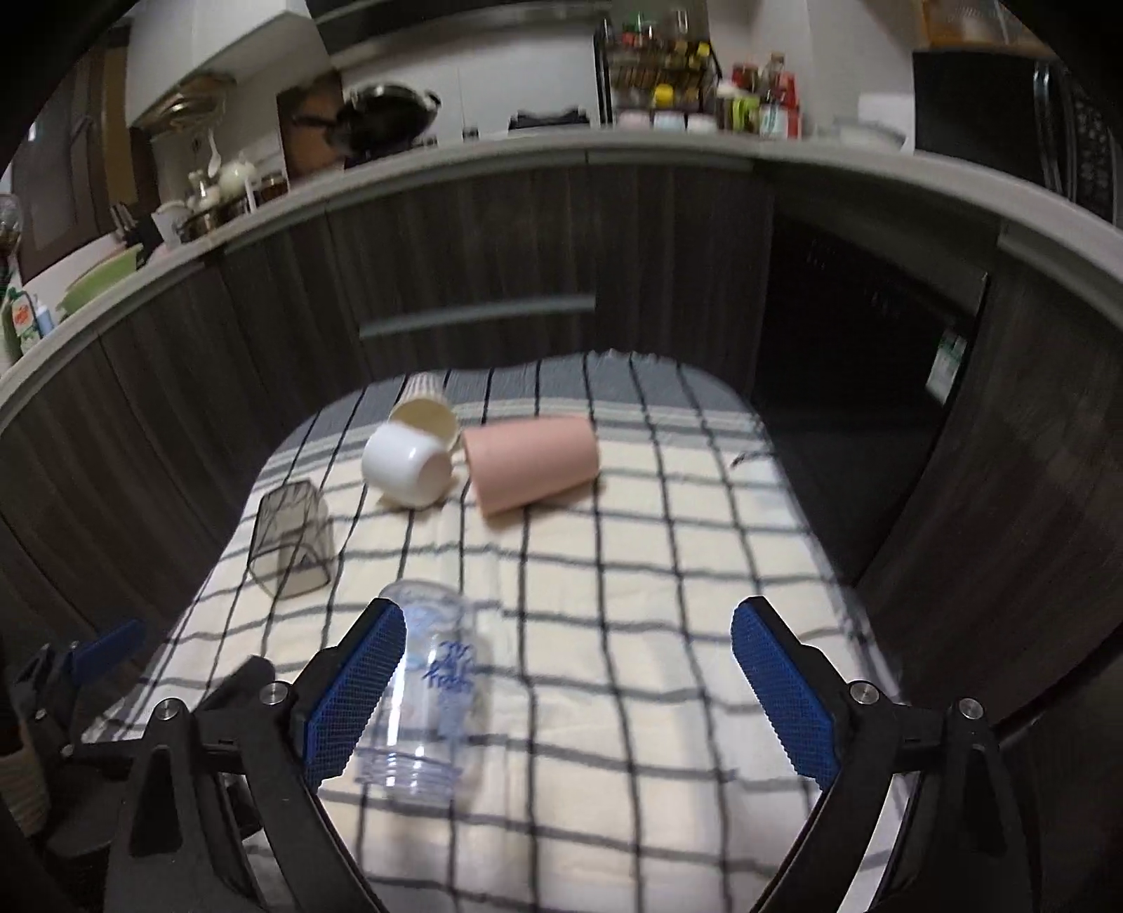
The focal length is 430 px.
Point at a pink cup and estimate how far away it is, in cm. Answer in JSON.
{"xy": [520, 461], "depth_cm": 32.9}
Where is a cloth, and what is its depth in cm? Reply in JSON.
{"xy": [629, 774], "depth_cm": 20.0}
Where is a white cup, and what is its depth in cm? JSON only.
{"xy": [407, 461], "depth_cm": 34.0}
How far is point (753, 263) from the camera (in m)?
0.827
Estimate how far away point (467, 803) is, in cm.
19.0
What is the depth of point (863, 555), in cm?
58.2
